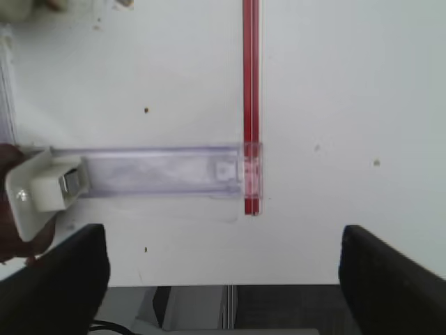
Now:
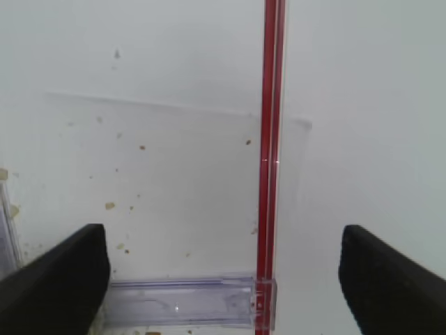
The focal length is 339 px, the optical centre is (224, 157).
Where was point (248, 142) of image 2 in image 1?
out of view
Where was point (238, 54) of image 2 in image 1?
out of view
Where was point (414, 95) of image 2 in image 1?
out of view
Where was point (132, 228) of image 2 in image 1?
out of view
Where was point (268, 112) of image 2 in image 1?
out of view
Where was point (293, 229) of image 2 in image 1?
out of view
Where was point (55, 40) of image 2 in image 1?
out of view
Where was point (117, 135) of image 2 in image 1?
out of view
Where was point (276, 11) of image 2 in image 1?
out of view
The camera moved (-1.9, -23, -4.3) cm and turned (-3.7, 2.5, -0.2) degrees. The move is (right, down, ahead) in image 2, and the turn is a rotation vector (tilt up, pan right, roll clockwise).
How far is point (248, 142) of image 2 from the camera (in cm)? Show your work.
In image 1: out of view, so can't triangulate
Depth by eye ≈ 20.1 cm
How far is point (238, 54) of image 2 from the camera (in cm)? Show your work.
In image 1: out of view, so can't triangulate
Depth by eye ≈ 18.6 cm
